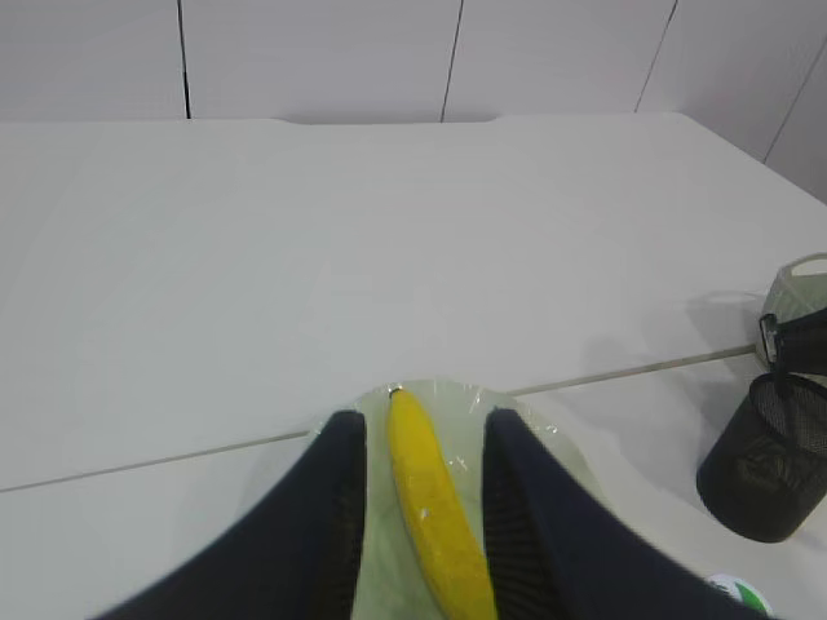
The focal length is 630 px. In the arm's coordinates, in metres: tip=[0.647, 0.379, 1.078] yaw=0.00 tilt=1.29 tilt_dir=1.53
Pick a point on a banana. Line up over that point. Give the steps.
Banana: at (452, 561)
Where the gripper would land: below the picture
Error right in the picture ≈ 0.062 m
Error up in the picture ≈ 0.141 m
Picture right, in the arm's axes = (cos(yaw), sin(yaw)) = (cos(0.00), sin(0.00)) = (1.000, 0.000)
Picture up, in the arm's axes = (-sin(yaw), cos(yaw)) = (0.000, 1.000)
Move = error right × picture right + error up × picture up = 0.062 × (1.000, 0.000) + 0.141 × (0.000, 1.000) = (0.062, 0.141) m
Goal = tip + move = (0.647, 0.379) + (0.062, 0.141) = (0.709, 0.520) m
Length of the move = √(0.062² + 0.141²) = 0.154 m
Lined up to begin with (within 0.02 m)? 0.154 ≥ 0.02, so no
